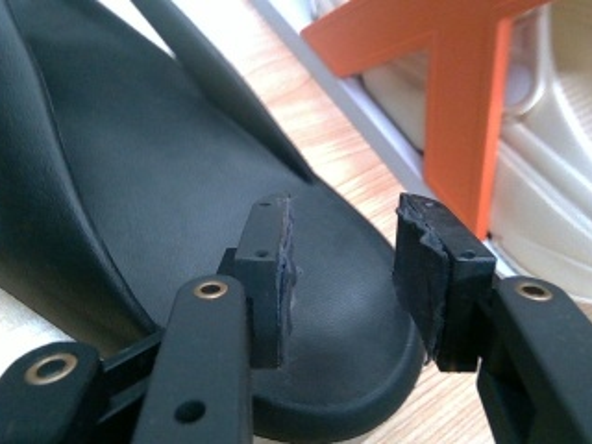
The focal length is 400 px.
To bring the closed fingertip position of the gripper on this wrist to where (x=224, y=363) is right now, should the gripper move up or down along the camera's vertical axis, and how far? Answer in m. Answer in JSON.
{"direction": "down", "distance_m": 0.017}

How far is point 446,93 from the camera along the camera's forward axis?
160 millimetres

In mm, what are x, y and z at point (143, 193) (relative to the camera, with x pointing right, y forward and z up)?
(-50, 133, 9)

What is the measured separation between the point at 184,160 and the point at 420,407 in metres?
0.13

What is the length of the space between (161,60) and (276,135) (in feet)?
0.20

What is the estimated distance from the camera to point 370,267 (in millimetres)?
138

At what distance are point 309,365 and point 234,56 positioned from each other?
170 mm

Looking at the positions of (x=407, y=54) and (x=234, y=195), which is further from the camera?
(x=407, y=54)

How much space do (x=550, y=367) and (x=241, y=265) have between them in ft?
0.17

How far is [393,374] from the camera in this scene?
0.13 meters

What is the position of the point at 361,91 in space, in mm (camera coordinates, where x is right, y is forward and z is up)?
(35, 210, 69)

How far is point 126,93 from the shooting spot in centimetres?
15.6

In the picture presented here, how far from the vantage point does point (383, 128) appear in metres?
0.20

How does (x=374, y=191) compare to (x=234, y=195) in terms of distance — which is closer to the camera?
(x=234, y=195)

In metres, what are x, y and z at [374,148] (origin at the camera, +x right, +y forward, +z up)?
(0.041, 0.207, 0.038)

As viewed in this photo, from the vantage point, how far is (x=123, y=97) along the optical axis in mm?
155

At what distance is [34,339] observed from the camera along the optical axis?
0.432 ft

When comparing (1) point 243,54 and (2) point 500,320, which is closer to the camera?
(2) point 500,320

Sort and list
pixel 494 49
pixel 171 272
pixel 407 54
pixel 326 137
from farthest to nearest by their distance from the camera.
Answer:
pixel 326 137
pixel 407 54
pixel 494 49
pixel 171 272

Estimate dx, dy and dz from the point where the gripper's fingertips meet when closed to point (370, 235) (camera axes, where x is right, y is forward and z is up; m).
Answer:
(0.014, 0.032, -0.003)

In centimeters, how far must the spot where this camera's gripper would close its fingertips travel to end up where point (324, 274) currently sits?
2.7

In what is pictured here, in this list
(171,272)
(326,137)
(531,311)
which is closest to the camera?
(531,311)

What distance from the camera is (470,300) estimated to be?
79 millimetres

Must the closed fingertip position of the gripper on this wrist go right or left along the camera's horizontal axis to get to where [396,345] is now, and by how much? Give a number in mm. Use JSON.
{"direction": "right", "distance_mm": 21}

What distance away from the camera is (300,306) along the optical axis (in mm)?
125

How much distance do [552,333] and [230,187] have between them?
0.345ft

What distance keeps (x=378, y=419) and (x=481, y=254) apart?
7.2cm
